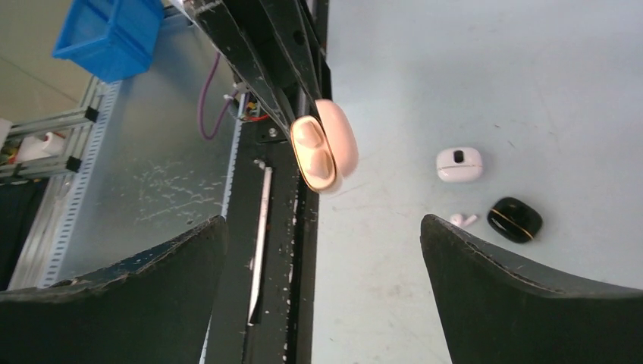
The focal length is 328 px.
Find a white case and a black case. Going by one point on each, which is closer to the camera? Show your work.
White case: at (460, 164), depth ≈ 40.4 cm
Black case: at (515, 219), depth ≈ 36.3 cm
Compare the depths: 36.3 < 40.4
Closer: black case
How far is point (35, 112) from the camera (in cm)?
148.4
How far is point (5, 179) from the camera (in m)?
0.736
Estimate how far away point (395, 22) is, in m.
0.553
